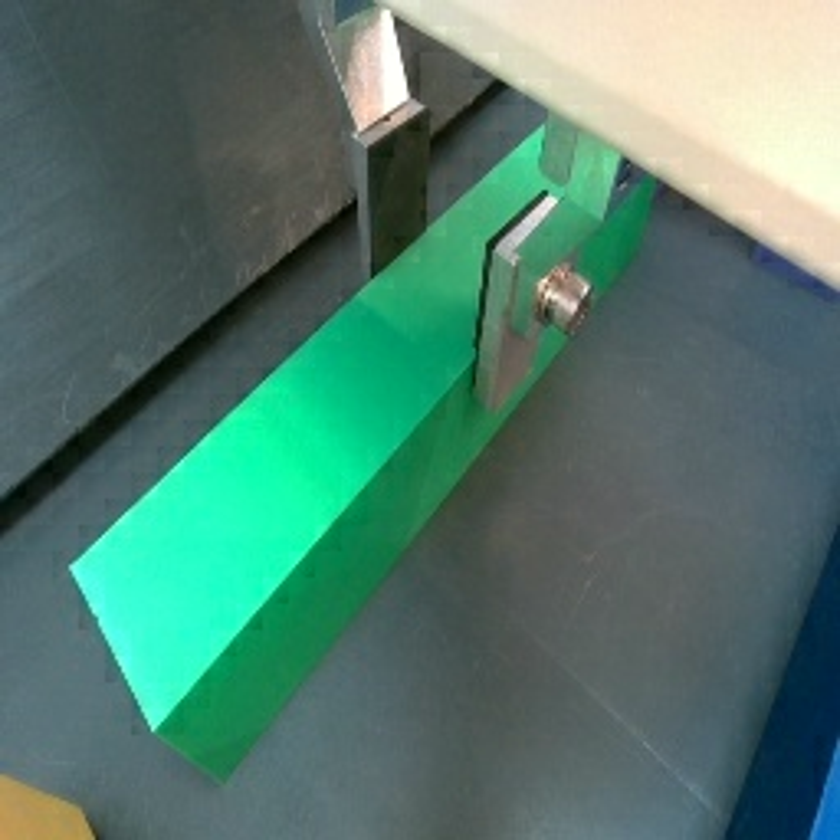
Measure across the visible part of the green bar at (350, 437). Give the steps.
Actual size ≈ 5.5 cm
Edge pixels: (271, 376), (437, 505)
Size in the image = sqrt((437 - 271)^2 + (505 - 376)^2) = 210 px
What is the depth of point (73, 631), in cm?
14.1
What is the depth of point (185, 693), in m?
0.091
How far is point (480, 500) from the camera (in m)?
0.154
